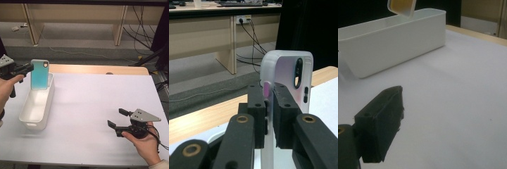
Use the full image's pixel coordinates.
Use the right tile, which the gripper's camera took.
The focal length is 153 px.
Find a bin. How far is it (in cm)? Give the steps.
Pixel: (391, 39)
Edges: (342, 55), (445, 27)
Span in the image = sqrt((445 - 342)^2 + (55 - 27)^2) = 107 px
Real span: about 25.2 cm
Distance from the camera = focal length * real span / span in the image = 153 * 25.2 / 107 = 36.0 cm
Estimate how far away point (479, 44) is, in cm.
44.4
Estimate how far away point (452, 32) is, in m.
0.54
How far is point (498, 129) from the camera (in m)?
0.22
